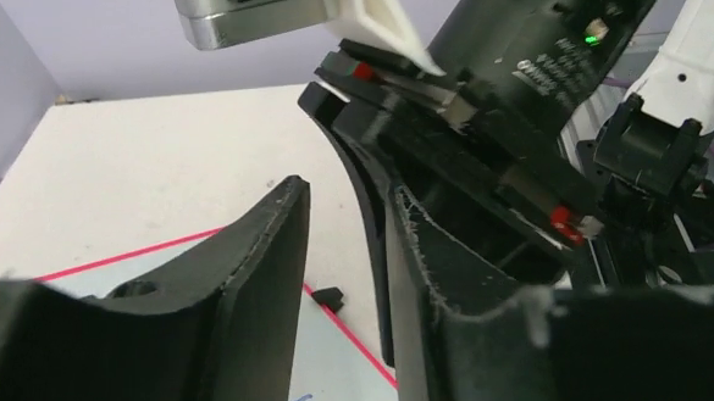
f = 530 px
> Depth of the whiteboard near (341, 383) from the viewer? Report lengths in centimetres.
41.6
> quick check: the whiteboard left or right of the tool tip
left
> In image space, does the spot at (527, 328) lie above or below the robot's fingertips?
below
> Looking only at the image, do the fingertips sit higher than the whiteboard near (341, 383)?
yes
